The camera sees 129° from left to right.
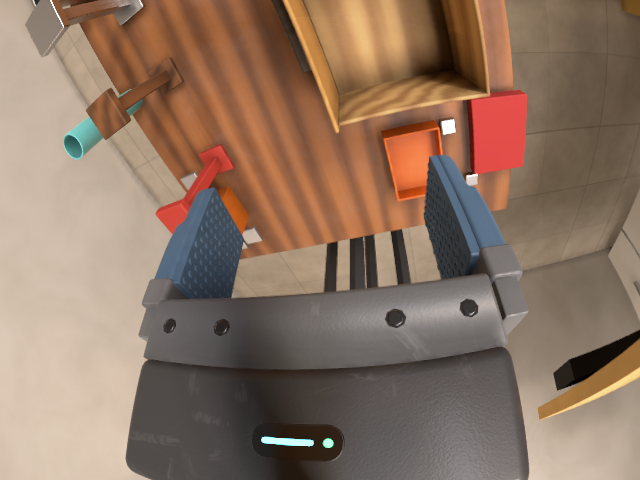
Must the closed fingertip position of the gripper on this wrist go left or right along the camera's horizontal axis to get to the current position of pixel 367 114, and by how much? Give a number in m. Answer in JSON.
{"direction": "right", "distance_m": 0.039}

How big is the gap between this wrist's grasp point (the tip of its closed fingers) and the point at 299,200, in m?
0.298

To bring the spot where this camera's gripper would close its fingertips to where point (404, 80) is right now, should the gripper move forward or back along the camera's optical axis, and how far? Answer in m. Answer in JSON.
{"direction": "forward", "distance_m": 0.132}

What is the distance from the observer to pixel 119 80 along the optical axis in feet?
0.912

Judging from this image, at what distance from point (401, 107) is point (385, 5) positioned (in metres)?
0.121

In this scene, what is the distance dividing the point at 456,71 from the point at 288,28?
18.2cm

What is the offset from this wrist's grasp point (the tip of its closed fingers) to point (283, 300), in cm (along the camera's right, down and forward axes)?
(-1.1, 3.3, -6.0)

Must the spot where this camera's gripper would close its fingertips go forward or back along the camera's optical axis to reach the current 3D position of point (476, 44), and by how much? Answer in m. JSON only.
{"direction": "forward", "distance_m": 0.040}

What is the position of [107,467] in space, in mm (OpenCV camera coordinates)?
(-972, 1040, 732)

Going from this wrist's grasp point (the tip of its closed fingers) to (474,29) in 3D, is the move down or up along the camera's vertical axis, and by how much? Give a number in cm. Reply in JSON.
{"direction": "up", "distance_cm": 15.2}

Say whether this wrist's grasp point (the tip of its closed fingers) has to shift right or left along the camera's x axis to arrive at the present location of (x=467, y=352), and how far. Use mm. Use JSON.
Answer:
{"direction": "right", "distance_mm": 30}

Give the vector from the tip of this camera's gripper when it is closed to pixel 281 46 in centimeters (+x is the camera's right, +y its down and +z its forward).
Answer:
(-4.4, -19.5, 13.1)

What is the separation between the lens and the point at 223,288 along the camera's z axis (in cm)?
12.1

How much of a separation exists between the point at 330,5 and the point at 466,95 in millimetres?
159

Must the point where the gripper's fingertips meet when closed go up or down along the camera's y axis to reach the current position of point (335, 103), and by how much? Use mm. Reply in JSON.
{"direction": "up", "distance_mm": 112}

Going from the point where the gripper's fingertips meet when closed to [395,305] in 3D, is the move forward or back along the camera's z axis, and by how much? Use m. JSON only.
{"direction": "back", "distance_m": 0.067}

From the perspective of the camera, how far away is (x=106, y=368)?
0.959 m

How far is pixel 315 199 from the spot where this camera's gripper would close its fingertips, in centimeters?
29.3

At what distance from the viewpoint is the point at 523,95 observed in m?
0.249

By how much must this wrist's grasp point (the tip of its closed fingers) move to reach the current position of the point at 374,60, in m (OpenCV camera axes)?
(0.056, -0.172, 0.125)
